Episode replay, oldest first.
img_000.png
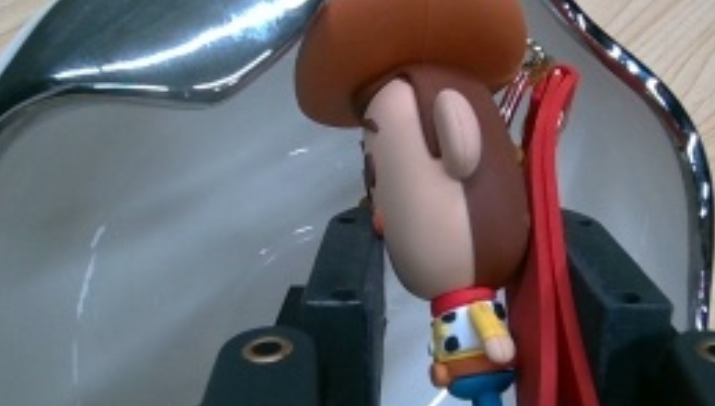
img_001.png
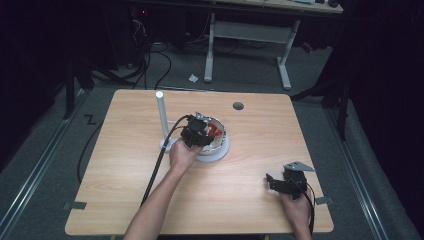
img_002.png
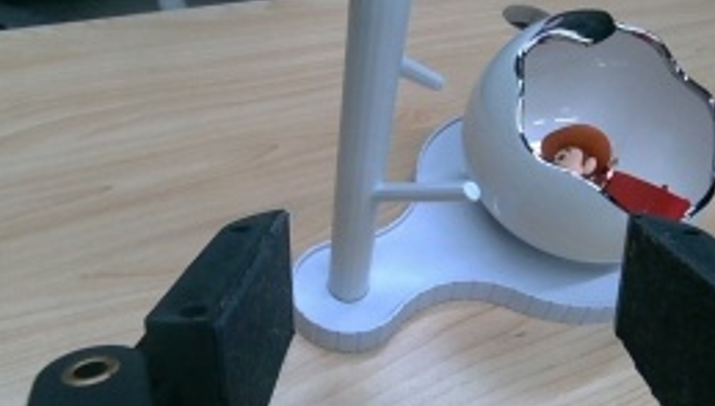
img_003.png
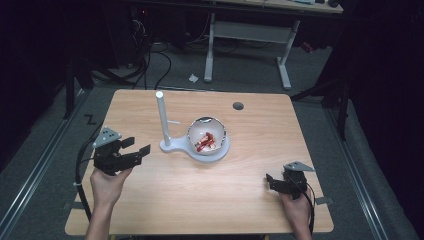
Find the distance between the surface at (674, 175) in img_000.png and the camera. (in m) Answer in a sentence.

The distance from the camera to the surface at (674, 175) in img_000.png is 0.110 m.

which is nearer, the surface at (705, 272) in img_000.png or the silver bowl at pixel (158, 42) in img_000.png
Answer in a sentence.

Looking at the surface at (705, 272) in img_000.png and the silver bowl at pixel (158, 42) in img_000.png, the camera sits closer to the silver bowl at pixel (158, 42) in img_000.png.

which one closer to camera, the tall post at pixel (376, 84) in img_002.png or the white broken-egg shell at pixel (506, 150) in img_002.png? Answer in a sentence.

Looking at the tall post at pixel (376, 84) in img_002.png and the white broken-egg shell at pixel (506, 150) in img_002.png, the camera sits closer to the tall post.

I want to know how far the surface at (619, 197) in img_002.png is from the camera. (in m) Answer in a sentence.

The surface at (619, 197) in img_002.png is at a depth of 0.294 m.

